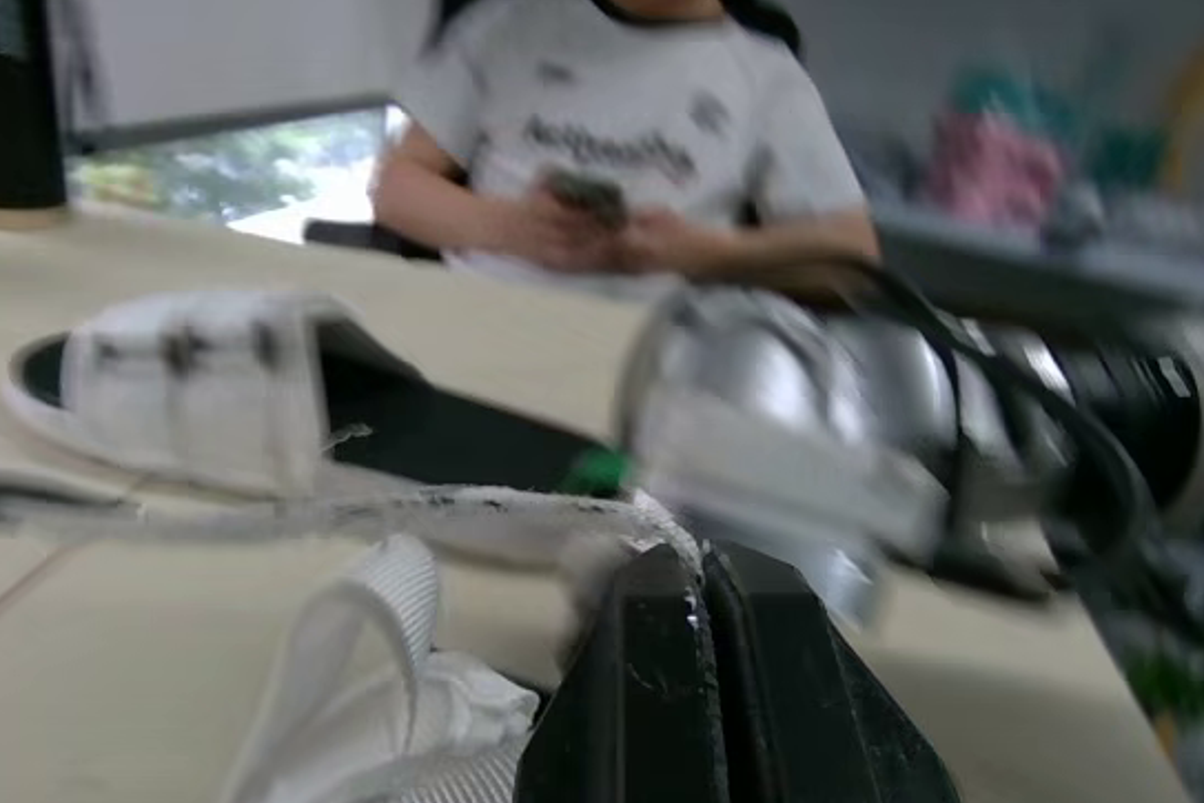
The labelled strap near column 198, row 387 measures 2.8 inches across.
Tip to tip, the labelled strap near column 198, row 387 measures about 4.1 inches.
